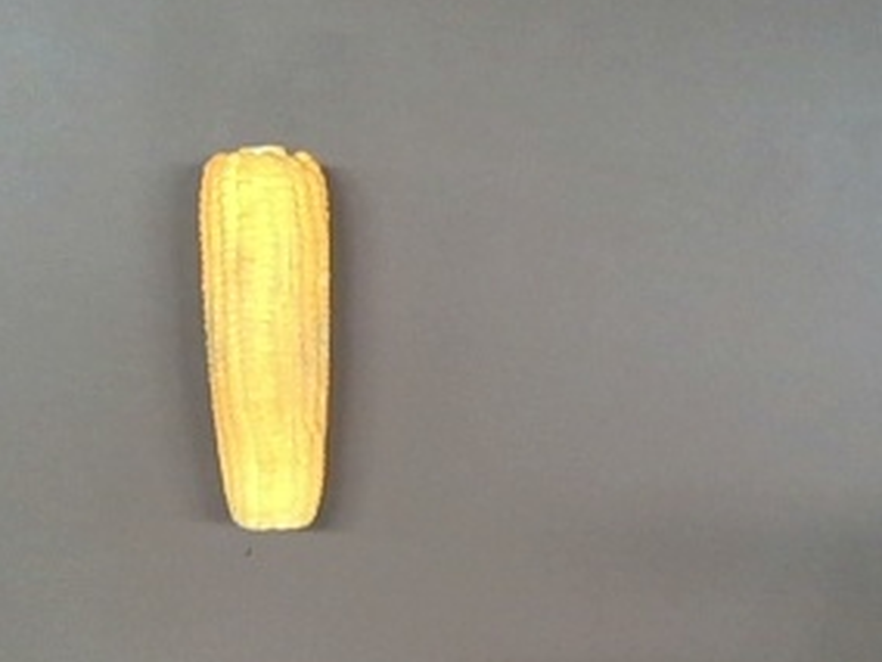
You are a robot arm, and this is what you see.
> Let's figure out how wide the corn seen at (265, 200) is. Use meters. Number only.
0.048
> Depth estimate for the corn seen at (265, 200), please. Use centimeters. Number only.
46.1
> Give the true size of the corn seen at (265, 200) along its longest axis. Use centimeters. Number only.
15.2
